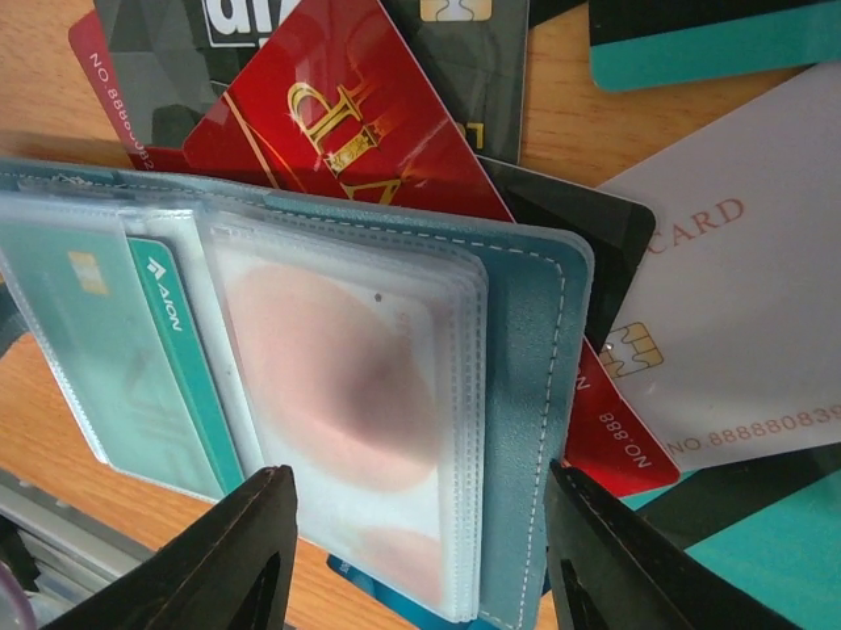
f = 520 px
**Passing an item from the spot of the reddish card seen at (334,112) to the spot of the red card seen at (611,445), which image direction does it move: right or left?**
right

**Using top-left origin pixel coordinates, which of the dark VIP card seen at (465,42) or the red card seen at (611,445) has the maximum vertical coordinate?**
the red card

**If the red card seen at (611,445) shifted slightly left in the frame, would the horizontal distance between the red card seen at (611,445) and the dark VIP card seen at (465,42) shrink?**
yes

**A person facing toward the camera: which side of the dark VIP card seen at (465,42) is the reddish card seen at (334,112) on for them, left or right?**
right

